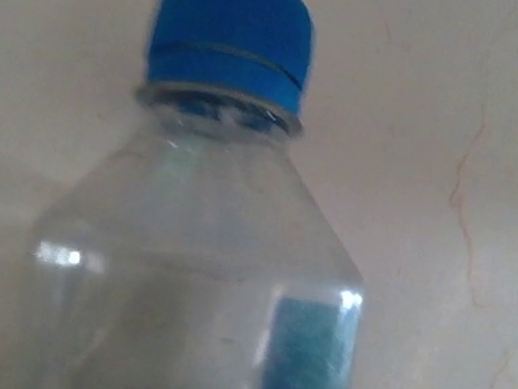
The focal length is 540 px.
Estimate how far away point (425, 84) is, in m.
0.14
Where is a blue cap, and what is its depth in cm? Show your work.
Position in the image: (230, 30)
Edges: (157, 18), (310, 51)
Span in pixels = sqrt((310 - 157)**2 + (51 - 18)**2) = 157 px
Actual span ~ 2.7 cm
Depth = focal length * actual span / span in pixels = 540 * 2.7 / 157 = 9.3 cm
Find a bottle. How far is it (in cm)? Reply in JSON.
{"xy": [195, 293], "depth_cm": 12.4}
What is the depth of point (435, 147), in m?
0.14
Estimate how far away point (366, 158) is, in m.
0.14
